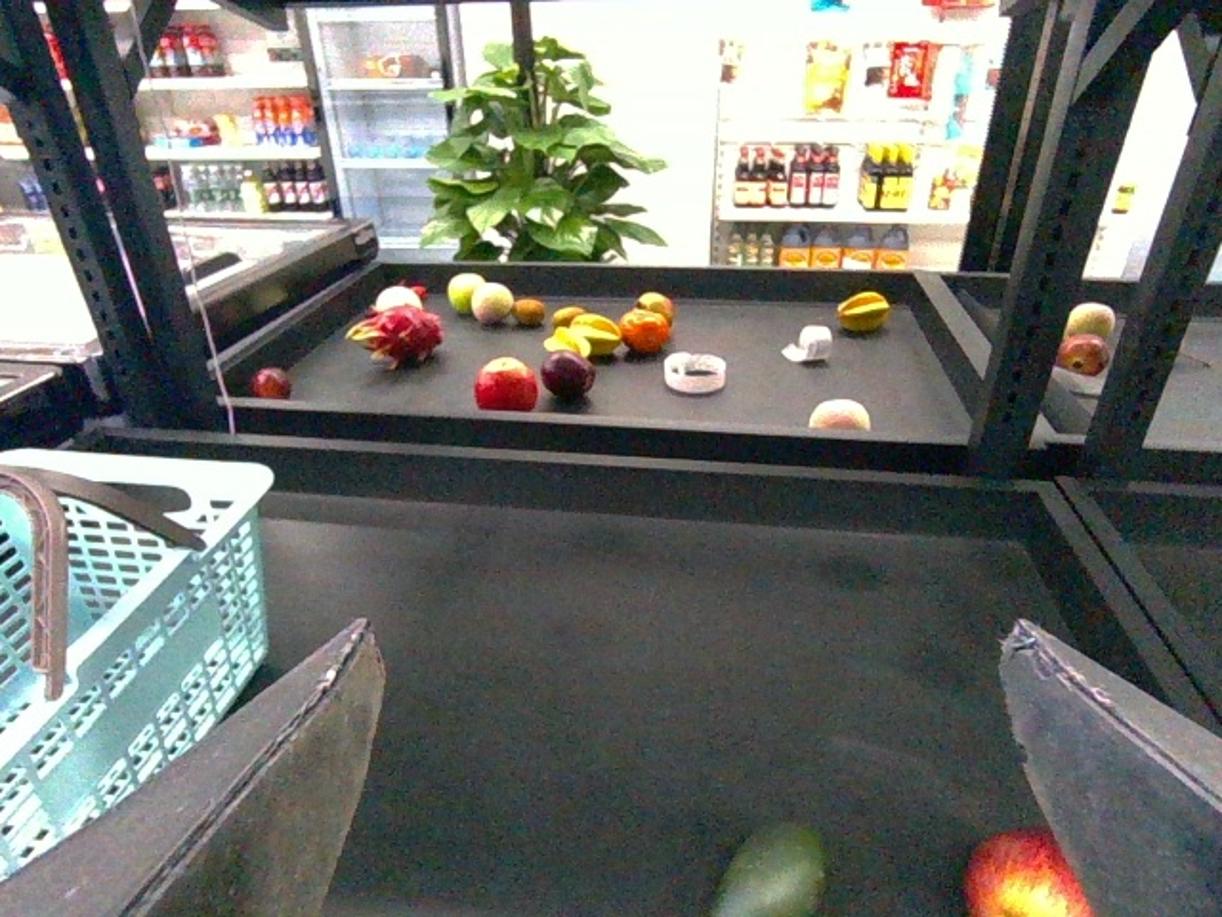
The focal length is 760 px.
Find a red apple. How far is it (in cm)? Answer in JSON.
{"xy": [506, 386], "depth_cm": 108.0}
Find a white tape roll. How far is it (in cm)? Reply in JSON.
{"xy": [694, 373], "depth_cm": 120.7}
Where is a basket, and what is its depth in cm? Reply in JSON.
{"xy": [167, 621], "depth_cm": 52.9}
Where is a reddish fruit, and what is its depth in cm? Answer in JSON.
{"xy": [270, 383], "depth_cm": 110.9}
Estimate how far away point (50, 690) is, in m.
0.414
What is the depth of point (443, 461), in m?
0.902
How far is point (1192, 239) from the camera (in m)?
0.715
